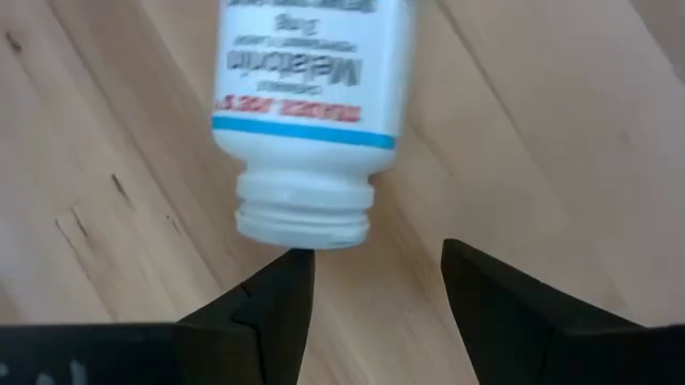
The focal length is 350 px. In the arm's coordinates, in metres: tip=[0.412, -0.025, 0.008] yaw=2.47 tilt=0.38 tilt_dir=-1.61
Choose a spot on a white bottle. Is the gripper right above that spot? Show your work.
White bottle: at (313, 67)
Where the gripper would land: (382, 249)
Gap right in the image: about -0.011 m
Gap up in the image: about 0.050 m
Image right, in the arm's axes = (cos(yaw), sin(yaw)) = (cos(2.47), sin(2.47)) = (-0.783, 0.622)
Image up, in the arm's axes = (-sin(yaw), cos(yaw)) = (-0.622, -0.783)
Move = gap right * image right + gap up * image up = -0.011 * (-0.783, 0.622) + 0.050 * (-0.622, -0.783) = (-0.022, -0.046) m
Goal = tip + move = (0.412, -0.025) + (-0.022, -0.046) = (0.390, -0.071) m
Distance to move = sqrt((-0.022)^2 + (-0.046)^2) = 0.051 m
Lined up (within 0.02 m)? 0.051 >= 0.02, so no
